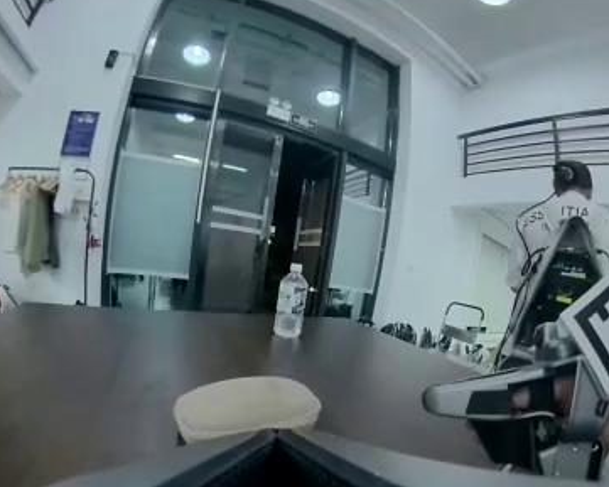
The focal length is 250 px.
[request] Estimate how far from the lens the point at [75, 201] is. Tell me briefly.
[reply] The camera is 1.76 m from the point at [75, 201].
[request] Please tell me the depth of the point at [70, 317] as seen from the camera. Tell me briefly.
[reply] It's roughly 0.47 m from the lens.
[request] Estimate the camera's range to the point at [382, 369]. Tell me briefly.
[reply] Maybe 0.52 m.
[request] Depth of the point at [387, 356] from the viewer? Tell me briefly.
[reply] Somewhere near 0.63 m.
